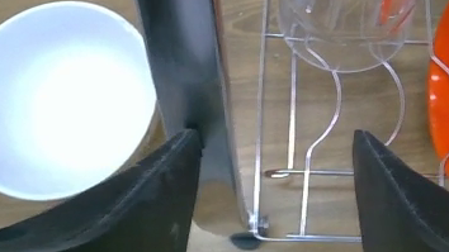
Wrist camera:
Is the white bowl seen at <55, 100> currently to the left of your hand? Answer in JSON.
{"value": true}
Is advancing the gripper 20 cm enough to take its fingertips past the white bowl seen at <55, 100>? Answer in JSON.
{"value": true}
